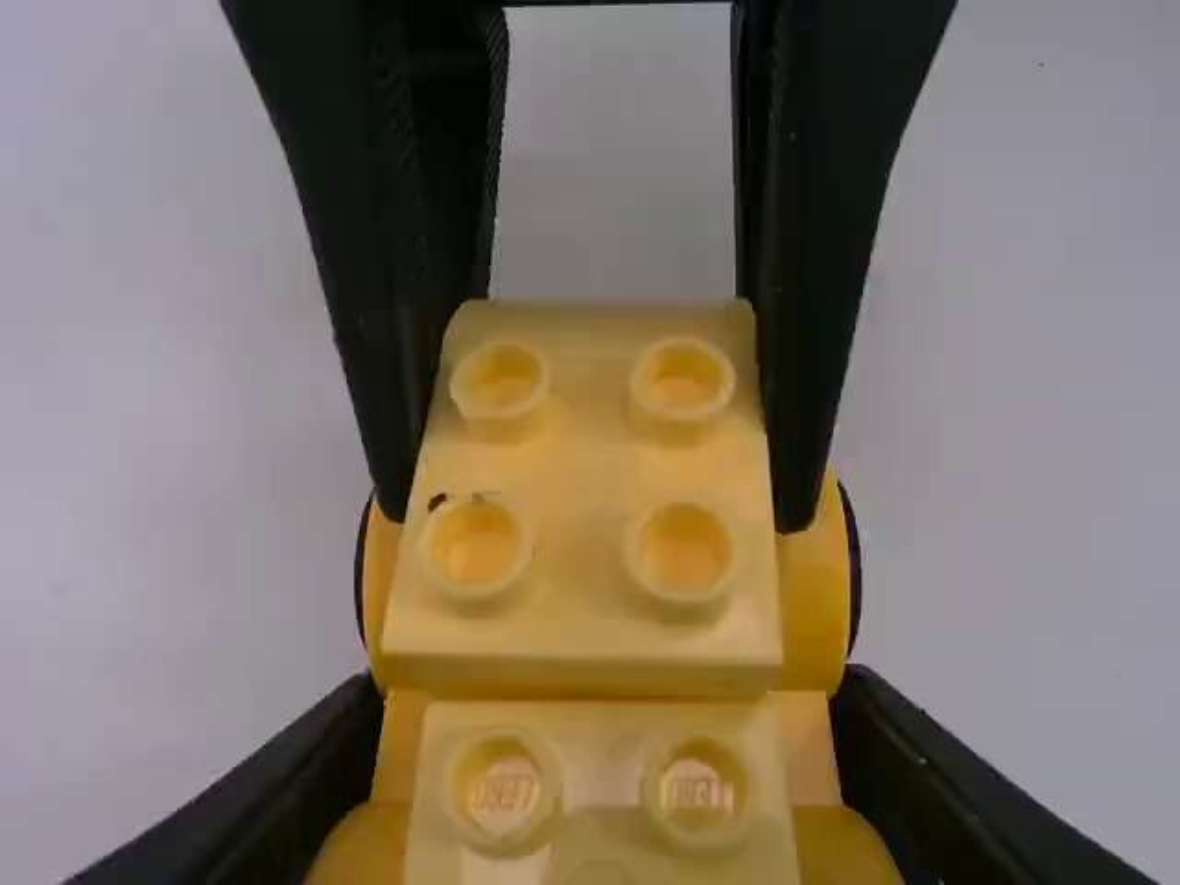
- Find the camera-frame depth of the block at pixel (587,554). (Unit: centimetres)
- 6.1 cm
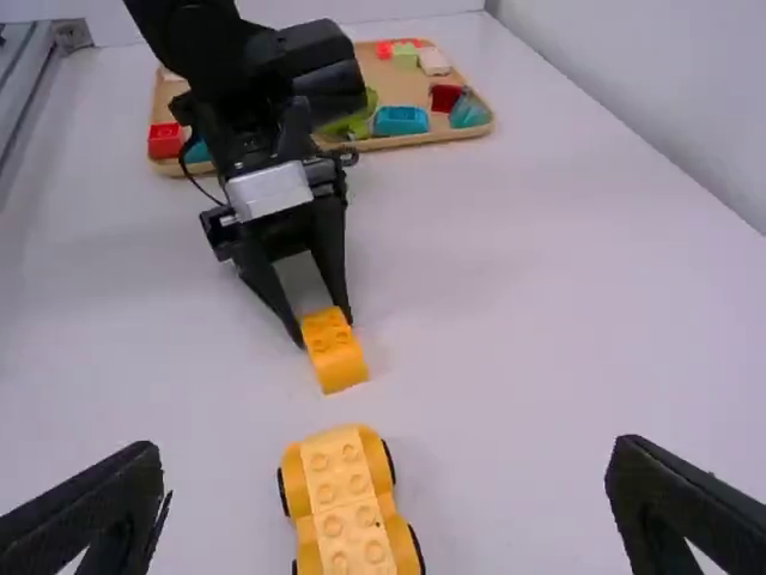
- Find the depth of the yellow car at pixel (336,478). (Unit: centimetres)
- 23.3 cm
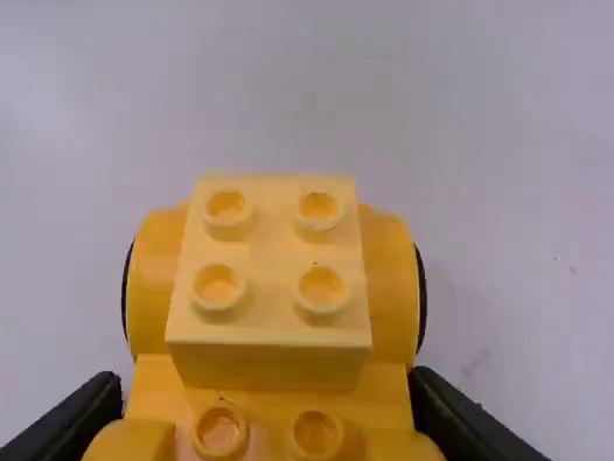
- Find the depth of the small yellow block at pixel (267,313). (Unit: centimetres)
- 7.3 cm
